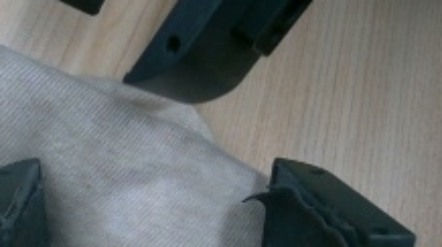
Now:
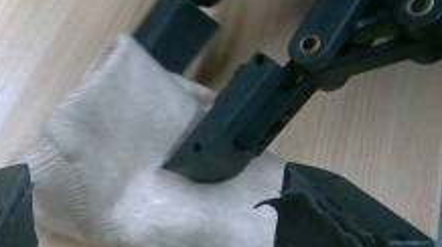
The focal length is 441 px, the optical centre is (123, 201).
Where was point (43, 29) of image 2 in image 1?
out of view
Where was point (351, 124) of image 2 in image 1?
[344, 104]
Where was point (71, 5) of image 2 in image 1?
out of view
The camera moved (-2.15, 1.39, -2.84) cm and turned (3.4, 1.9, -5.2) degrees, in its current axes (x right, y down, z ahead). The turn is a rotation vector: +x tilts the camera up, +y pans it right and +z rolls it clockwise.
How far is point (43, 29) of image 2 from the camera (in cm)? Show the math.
In image 1: out of view, so can't triangulate
Estimated depth ≈ 17.1 cm
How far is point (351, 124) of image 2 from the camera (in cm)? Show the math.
In image 1: (344, 104)
Lens distortion: small
With the camera's turn undone = (344, 104) rotated by (-3.4, -1.9, 5.2) degrees = (330, 152)
Disparity in y = 152 - 124 = 28 px
Pixels from centre = 152 - 201 = -49 px
Depth = (focal length * move down - pixels from centre * move ahead) / disparity = (441 * 1.39 - (-49) * (-2.84)) / 28 = (612.99 - 139.16) / 28 = 473.83 / 28 = 16.9 cm
